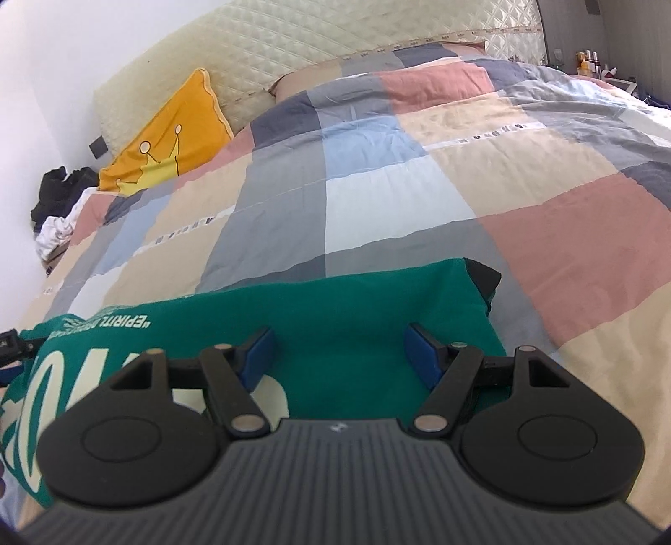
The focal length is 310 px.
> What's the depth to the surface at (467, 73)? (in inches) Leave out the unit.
22.3
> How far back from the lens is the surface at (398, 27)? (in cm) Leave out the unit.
76.6
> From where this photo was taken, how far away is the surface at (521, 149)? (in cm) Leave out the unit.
38.4
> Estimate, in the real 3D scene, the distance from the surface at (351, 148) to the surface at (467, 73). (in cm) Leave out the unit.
34.7
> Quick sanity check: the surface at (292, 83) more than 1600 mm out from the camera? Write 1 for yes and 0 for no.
0
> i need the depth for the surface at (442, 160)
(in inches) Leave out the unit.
16.5
